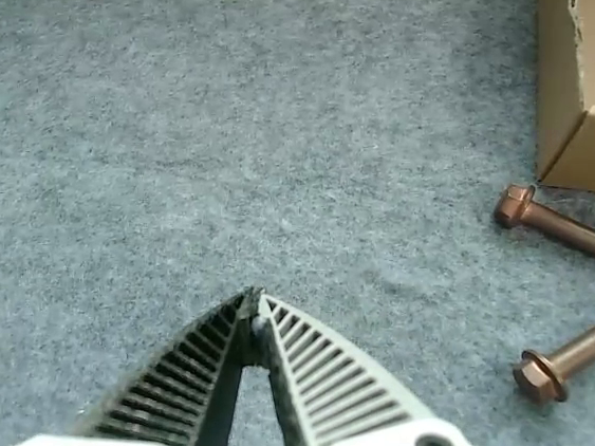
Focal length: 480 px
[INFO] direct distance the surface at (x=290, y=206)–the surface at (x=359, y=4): 138mm
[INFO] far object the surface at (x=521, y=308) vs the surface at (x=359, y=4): The surface at (x=359, y=4)
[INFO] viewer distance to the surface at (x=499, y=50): 257mm
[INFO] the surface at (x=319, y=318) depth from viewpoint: 203mm
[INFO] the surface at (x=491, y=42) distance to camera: 260mm
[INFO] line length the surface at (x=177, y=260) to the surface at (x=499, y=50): 199mm
